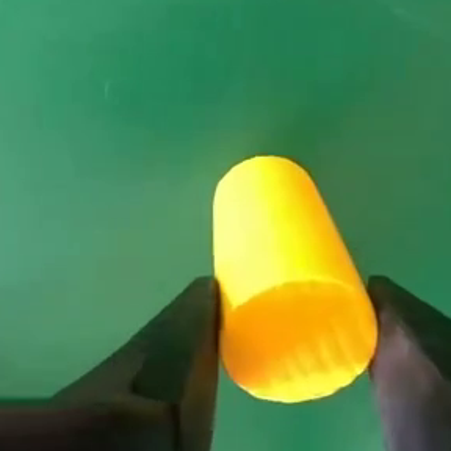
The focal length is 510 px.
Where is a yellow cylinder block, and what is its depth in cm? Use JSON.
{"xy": [284, 287], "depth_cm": 9.0}
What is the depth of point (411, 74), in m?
0.133
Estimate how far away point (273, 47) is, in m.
0.127
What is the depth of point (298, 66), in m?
0.129
